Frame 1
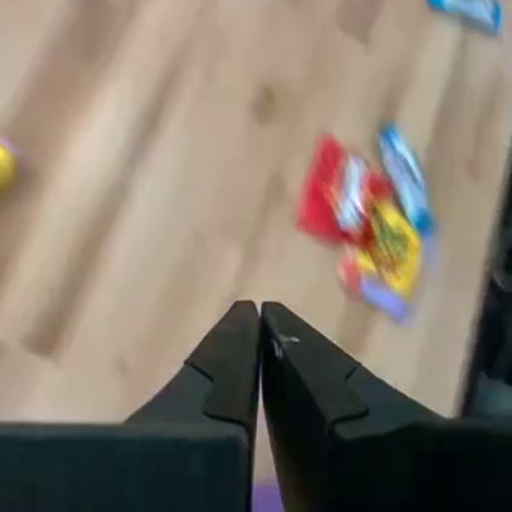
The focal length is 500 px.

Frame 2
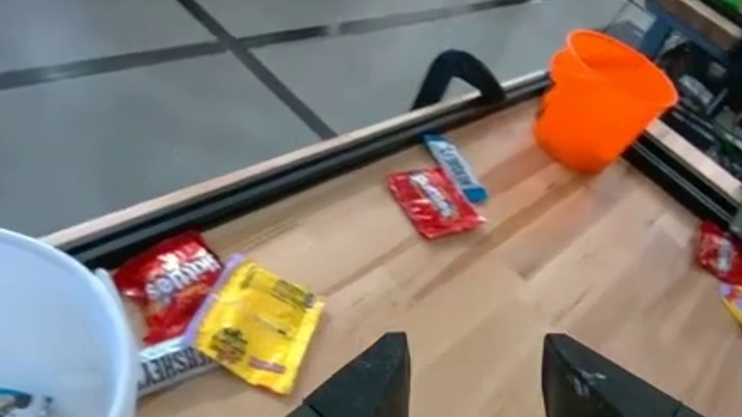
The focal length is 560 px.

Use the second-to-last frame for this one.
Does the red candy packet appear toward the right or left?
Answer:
right
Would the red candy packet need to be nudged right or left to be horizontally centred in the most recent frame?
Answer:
right
